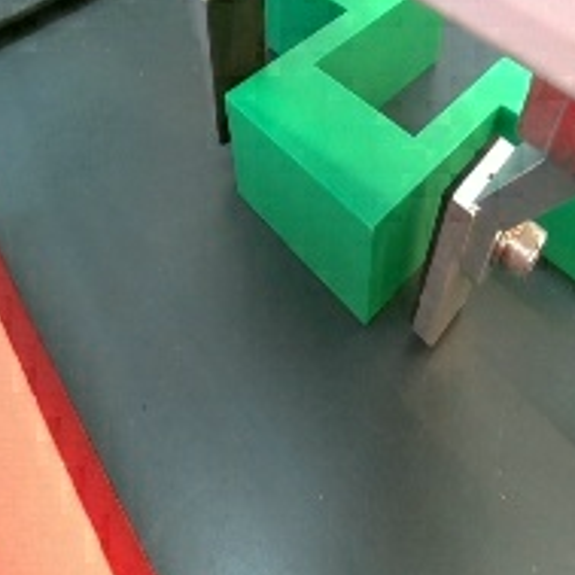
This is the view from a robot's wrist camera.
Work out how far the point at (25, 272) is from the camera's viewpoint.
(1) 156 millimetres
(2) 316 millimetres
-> 1
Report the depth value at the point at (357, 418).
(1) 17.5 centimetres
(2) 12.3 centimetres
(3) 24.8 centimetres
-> 2
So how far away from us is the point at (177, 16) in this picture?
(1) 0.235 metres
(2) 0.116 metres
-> 1
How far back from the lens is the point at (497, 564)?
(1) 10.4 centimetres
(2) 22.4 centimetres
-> 1
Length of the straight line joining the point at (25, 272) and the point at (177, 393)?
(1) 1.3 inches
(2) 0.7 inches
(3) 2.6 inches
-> 3
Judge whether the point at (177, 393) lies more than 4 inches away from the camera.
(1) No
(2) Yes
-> 2
